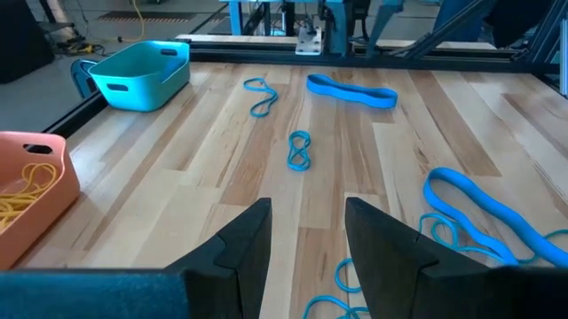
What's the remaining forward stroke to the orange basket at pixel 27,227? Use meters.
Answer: 0.107 m.
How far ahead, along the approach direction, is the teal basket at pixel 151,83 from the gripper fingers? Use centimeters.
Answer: 31.8 cm.
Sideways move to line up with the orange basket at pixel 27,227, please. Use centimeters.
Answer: 22.6 cm left.
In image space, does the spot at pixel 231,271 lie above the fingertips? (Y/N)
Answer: N.
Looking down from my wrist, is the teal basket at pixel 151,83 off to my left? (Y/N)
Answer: Y.
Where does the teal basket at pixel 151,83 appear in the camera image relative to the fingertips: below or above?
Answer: Above.
